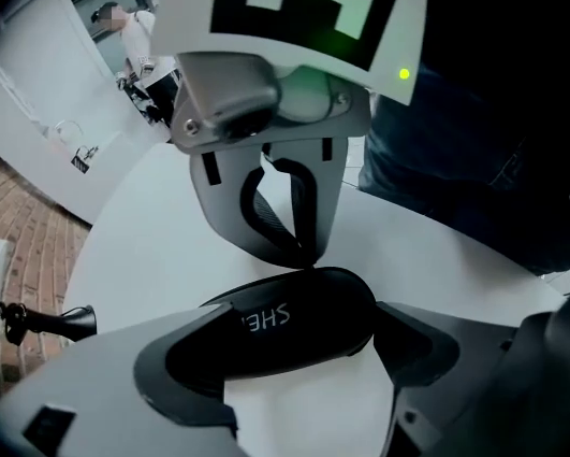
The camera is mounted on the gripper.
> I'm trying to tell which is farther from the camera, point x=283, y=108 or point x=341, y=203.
point x=341, y=203
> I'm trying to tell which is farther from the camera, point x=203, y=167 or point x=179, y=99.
point x=203, y=167
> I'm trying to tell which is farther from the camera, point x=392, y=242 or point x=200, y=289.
point x=200, y=289
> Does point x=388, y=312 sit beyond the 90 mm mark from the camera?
nope
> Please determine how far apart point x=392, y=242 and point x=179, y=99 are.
208 mm
